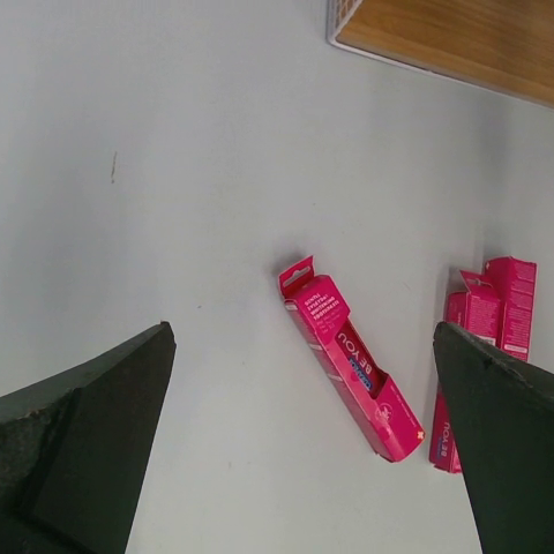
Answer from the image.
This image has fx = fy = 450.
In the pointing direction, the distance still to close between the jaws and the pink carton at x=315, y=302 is 12.8 cm.
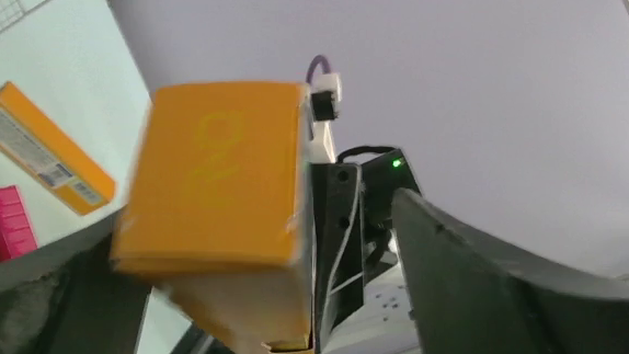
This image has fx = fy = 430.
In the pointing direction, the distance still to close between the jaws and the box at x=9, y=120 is 24.2 cm.
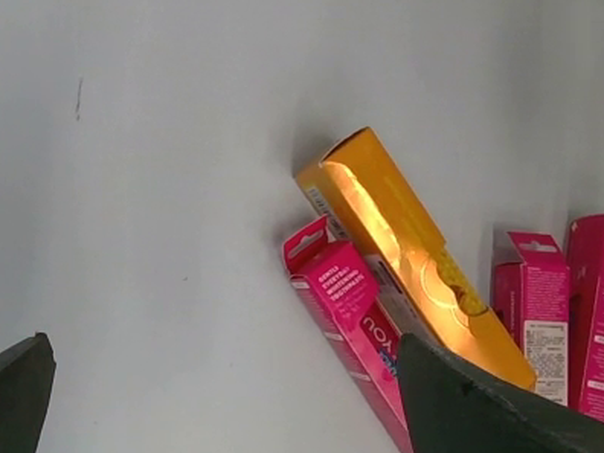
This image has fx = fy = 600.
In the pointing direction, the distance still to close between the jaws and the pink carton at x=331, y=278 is 13.9 cm.
